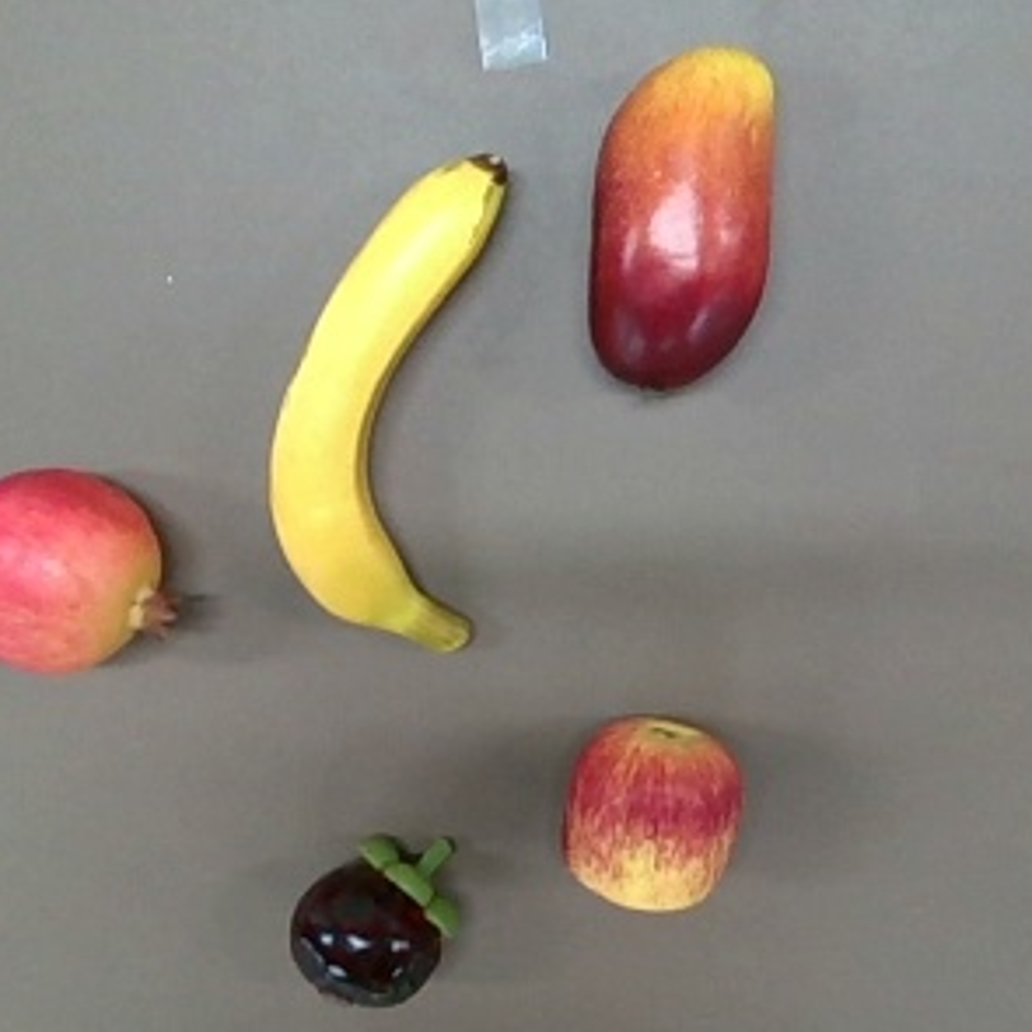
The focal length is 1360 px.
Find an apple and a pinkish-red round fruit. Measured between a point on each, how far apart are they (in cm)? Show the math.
Apple: pixel (652, 813), depth ~ 50.5 cm
Pinkish-red round fruit: pixel (54, 561), depth ~ 48.6 cm
Gap in the image plane ~ 23.5 cm
Depth gap = 50.5 - 48.6 = 1.9 cm
Distance = sqrt(gap in the image plane**2 + depth gap**2) = sqrt(23.5**2 + 1.9**2) = 23.6 cm
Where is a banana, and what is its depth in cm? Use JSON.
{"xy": [425, 243], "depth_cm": 48.7}
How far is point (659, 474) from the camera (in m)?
0.537
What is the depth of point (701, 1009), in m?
0.590
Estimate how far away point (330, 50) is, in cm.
50.4
